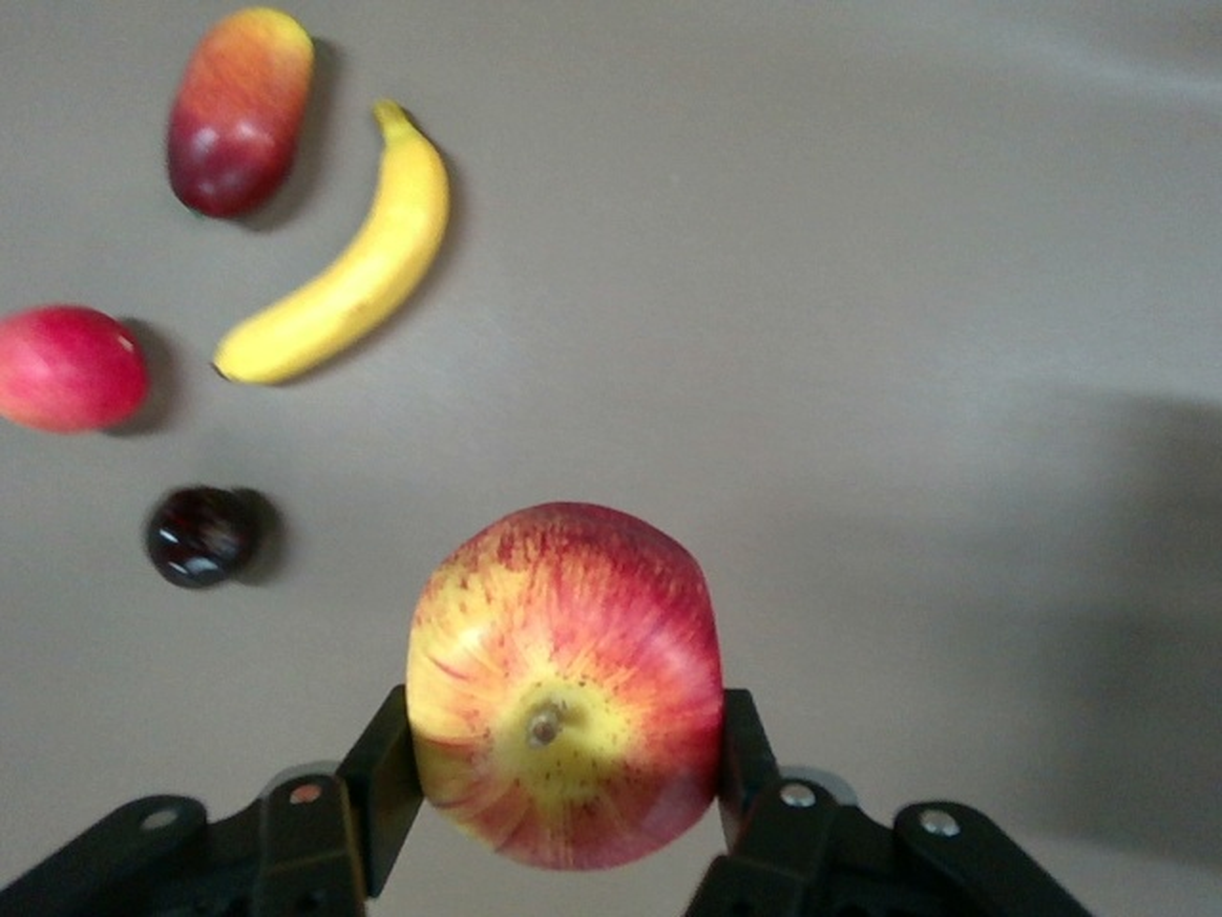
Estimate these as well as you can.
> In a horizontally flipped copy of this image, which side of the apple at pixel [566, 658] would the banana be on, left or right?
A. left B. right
B.
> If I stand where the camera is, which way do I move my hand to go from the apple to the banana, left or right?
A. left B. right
A.
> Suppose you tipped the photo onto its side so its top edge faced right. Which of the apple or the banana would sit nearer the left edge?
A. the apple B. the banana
A.
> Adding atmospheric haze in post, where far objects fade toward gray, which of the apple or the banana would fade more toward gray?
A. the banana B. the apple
A.
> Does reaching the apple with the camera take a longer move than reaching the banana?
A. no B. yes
A.
